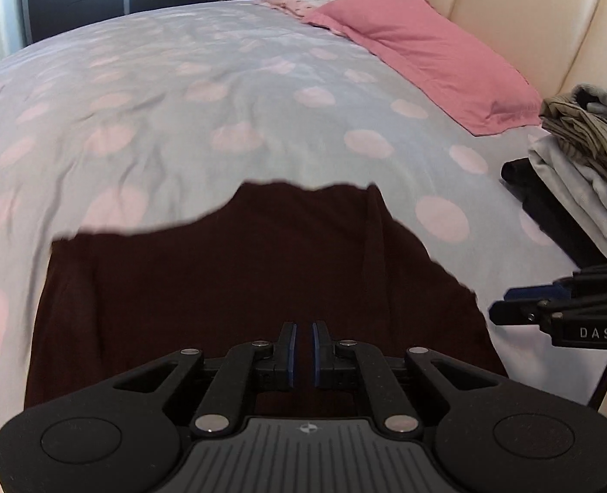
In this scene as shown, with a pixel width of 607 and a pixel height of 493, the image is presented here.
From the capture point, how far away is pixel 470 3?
728 millimetres

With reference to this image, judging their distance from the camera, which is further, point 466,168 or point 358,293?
point 466,168

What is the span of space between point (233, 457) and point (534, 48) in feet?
3.591

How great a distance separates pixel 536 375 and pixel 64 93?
0.831 meters

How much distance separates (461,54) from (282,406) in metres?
0.820

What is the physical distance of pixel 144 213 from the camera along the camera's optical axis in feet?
0.925

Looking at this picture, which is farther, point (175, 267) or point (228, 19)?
point (228, 19)

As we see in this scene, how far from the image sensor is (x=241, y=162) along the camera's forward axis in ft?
1.150

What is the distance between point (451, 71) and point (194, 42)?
2.046ft

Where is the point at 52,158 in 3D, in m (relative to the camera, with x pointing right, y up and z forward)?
(-0.330, 0.117, 0.316)

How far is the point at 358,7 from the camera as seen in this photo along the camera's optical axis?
0.777m

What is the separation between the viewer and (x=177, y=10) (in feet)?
3.196

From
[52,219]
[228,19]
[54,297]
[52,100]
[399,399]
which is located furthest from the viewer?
[228,19]

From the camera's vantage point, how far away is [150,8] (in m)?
1.601

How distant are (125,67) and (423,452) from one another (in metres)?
0.750

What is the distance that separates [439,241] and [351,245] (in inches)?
4.25

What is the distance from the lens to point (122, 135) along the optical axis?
0.360m

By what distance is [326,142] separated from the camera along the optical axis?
0.402 m

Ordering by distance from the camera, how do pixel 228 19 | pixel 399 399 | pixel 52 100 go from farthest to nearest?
pixel 228 19, pixel 52 100, pixel 399 399

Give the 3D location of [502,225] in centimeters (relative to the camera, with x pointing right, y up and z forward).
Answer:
(25.6, 2.8, 35.6)

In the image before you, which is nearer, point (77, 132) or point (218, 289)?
point (218, 289)

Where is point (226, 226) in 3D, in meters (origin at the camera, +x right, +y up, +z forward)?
(-0.068, 0.017, 0.278)

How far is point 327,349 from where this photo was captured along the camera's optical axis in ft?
0.356
